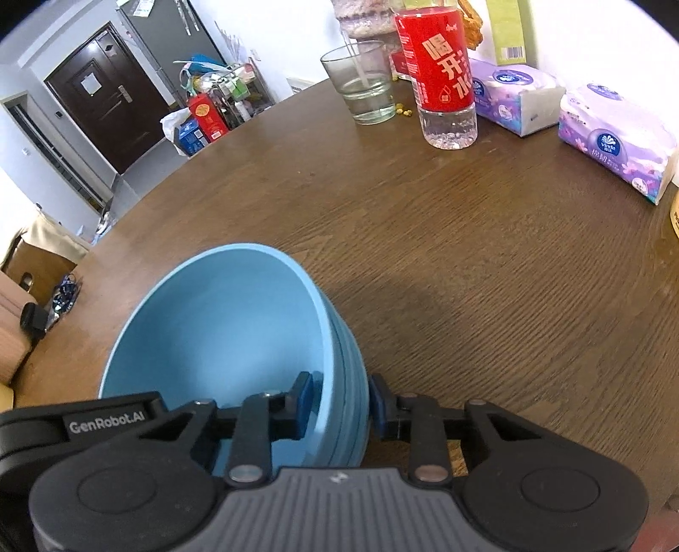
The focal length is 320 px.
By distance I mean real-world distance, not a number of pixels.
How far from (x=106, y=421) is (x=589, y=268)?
0.310m

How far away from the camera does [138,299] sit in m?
0.358

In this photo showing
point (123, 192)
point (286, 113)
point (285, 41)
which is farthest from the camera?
point (123, 192)

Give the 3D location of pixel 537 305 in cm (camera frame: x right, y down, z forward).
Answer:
(14.1, -0.1, 19.6)

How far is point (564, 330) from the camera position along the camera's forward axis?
0.591ft

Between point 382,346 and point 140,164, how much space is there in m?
4.775

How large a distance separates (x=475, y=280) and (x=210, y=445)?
0.683 feet

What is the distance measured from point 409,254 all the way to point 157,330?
0.196 metres

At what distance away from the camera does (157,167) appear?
3.012 metres

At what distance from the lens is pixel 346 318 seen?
243mm

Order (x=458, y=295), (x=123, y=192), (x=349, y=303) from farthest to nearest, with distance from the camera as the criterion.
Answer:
(x=123, y=192)
(x=349, y=303)
(x=458, y=295)

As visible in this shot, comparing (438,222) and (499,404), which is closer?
(499,404)

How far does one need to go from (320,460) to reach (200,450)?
38mm

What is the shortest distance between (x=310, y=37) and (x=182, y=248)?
0.893 m

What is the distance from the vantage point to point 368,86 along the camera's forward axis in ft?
1.092

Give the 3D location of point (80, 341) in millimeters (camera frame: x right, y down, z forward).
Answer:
(-420, 56, 377)

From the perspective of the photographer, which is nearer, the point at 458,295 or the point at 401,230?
the point at 458,295

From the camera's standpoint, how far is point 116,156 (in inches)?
133.68

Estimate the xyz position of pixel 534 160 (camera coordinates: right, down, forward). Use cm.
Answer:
(20.5, -15.6, 26.3)

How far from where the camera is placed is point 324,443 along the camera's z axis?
9.1 centimetres

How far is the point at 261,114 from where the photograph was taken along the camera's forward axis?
55.0 centimetres

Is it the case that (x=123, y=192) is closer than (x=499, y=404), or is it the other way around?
(x=499, y=404)

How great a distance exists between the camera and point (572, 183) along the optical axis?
9.20 inches
